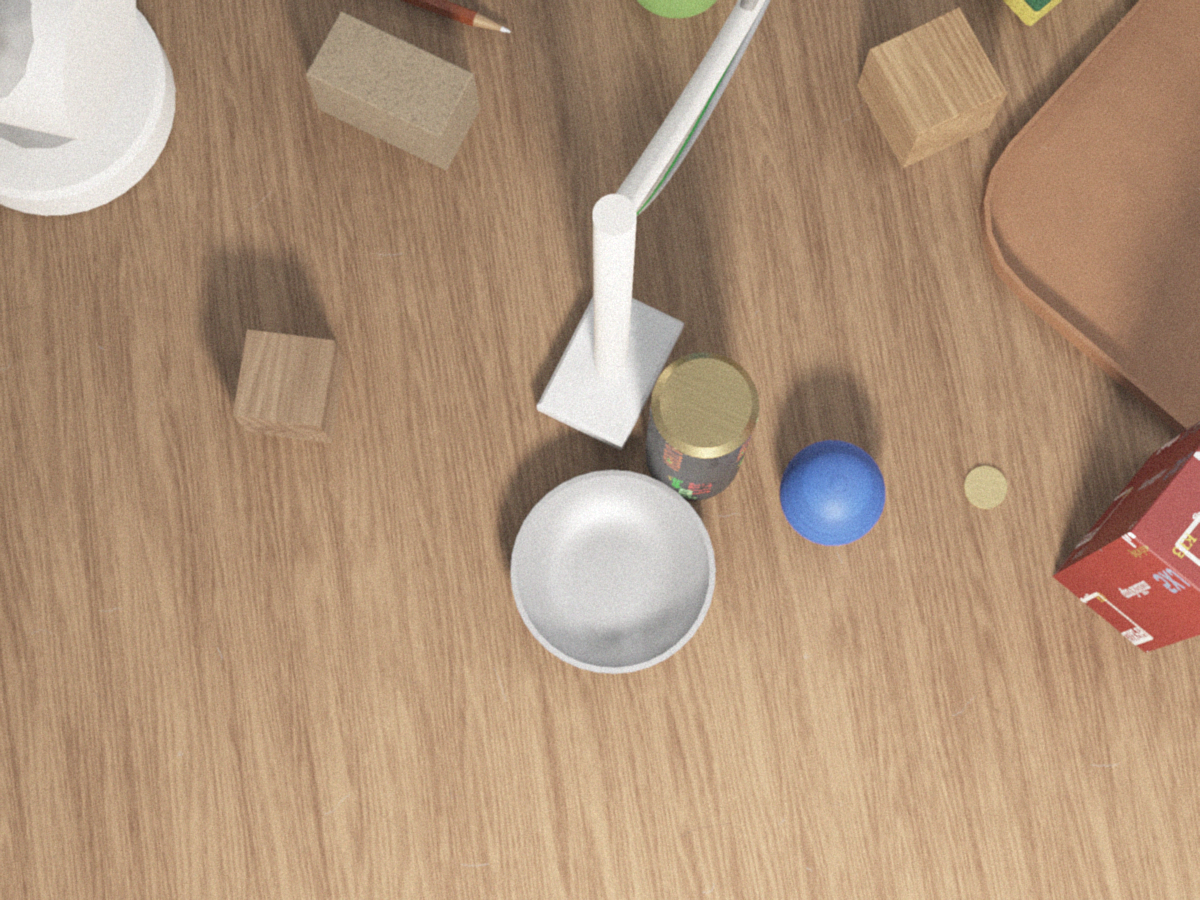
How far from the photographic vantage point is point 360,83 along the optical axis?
1.070m

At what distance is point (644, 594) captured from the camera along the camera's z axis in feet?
3.506

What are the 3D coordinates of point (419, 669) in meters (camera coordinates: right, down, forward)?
(-0.098, 0.119, 1.065)

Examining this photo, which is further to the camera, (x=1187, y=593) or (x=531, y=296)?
(x=531, y=296)

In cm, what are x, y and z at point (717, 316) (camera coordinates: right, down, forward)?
(6.6, -7.5, 110.3)

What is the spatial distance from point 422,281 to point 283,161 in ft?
0.352

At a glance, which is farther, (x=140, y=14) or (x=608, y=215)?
(x=140, y=14)

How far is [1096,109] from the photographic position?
112.3 centimetres

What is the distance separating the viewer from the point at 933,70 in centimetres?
107.2

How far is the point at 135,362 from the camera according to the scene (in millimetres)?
1098

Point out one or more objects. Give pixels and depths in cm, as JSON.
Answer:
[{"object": "block", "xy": [931, 87], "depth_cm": 107.0}, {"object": "box", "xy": [394, 90], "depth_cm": 106.9}]

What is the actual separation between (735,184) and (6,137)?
1.331ft

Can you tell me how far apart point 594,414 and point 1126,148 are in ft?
1.122

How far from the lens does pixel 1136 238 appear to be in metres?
1.109

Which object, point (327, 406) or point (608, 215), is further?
point (327, 406)

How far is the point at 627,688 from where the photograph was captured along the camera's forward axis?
1.063 meters

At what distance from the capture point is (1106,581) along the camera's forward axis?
100.8 centimetres

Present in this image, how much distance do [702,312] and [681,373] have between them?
151mm
